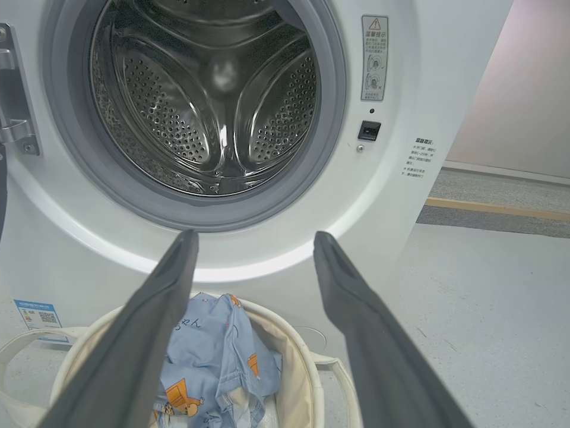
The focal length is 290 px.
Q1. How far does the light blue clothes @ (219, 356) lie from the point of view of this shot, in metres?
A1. 0.359

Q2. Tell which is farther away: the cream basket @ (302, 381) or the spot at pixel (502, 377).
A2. spot at pixel (502, 377)

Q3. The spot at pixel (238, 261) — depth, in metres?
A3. 0.451

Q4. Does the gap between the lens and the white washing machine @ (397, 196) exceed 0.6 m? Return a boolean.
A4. False

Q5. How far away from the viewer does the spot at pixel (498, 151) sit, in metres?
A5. 1.351

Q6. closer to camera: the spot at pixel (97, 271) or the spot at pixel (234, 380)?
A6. spot at pixel (234, 380)

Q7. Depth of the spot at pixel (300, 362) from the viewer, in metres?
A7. 0.397

